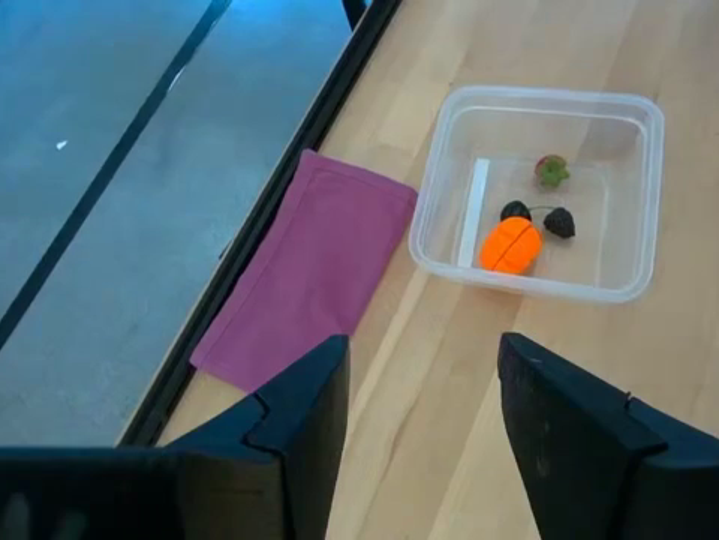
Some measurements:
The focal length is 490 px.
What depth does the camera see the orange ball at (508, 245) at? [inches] Approximately 14 inches
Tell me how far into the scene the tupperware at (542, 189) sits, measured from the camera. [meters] Approximately 0.42 meters
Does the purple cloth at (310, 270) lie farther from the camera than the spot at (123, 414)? No
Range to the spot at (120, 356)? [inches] Approximately 60 inches
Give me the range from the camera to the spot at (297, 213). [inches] Approximately 18 inches
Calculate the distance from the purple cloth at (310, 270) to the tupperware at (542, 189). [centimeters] Approximately 22 centimeters
